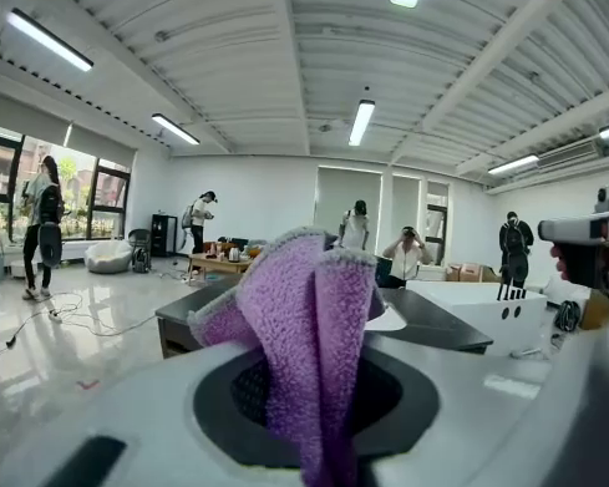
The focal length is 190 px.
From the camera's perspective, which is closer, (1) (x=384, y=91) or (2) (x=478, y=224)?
(1) (x=384, y=91)

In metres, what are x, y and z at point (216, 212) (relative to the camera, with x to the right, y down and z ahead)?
(-2.169, -0.754, 4.336)

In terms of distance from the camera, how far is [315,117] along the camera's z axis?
282.8cm

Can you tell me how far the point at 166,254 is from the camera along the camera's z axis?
4.195 meters

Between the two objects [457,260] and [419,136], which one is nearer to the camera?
[419,136]

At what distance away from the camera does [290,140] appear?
3.737m

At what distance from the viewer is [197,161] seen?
422.3 centimetres

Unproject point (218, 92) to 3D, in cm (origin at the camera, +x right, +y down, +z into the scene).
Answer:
(-129.1, -223.2, 218.8)

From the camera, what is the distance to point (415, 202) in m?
4.184

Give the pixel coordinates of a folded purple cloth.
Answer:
(313,334)

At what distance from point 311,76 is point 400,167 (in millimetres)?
3150

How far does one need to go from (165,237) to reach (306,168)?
12.873 ft

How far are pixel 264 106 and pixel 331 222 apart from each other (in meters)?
2.783

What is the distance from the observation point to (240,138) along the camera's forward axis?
3.736m

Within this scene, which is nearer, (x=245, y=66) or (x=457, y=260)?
(x=245, y=66)

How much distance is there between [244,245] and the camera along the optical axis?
13.356 ft

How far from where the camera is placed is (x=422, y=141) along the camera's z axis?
2979mm

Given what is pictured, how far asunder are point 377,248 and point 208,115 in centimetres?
452.4
